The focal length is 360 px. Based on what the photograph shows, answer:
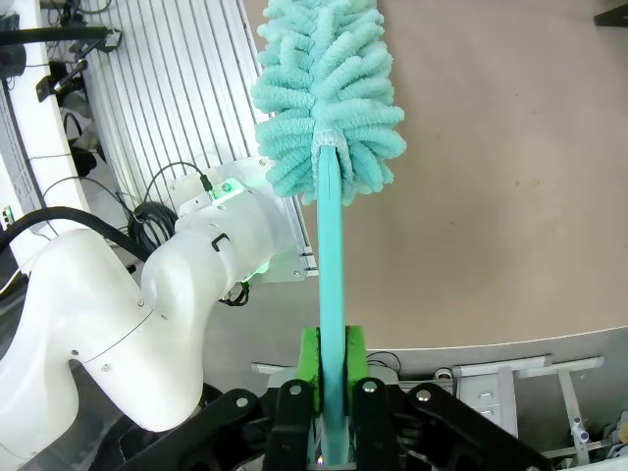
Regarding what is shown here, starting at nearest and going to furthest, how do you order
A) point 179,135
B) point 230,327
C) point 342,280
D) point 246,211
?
point 342,280, point 246,211, point 179,135, point 230,327

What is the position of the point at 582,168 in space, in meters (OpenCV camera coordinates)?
(0.299, -0.084, 0.305)

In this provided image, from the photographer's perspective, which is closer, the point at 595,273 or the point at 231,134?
the point at 595,273

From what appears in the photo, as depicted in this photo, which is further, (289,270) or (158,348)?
(289,270)

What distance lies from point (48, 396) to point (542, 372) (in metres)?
1.778

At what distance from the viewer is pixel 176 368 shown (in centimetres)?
35.7

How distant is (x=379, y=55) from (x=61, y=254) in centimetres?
33.1

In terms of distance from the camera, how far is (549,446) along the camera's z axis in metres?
1.553

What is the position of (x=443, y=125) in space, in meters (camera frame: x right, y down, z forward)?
(0.139, -0.126, 0.344)

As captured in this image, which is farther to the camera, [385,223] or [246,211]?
[246,211]

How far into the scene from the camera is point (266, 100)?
0.150 meters

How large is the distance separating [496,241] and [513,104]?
0.519 ft

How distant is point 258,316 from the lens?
5.354 ft

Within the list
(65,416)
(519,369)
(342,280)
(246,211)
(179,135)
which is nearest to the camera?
(342,280)

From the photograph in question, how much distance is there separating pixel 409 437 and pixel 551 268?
1.232 ft

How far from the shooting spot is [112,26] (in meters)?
0.558

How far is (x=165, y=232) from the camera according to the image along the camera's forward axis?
70.6cm

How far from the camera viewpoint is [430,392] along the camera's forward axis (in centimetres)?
9.8

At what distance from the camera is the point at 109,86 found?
621 millimetres

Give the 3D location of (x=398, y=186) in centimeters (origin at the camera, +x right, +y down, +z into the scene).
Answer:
(9.8, -6.4, 38.9)

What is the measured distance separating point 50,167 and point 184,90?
15.28 inches

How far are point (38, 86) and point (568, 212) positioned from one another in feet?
3.151

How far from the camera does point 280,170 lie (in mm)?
150
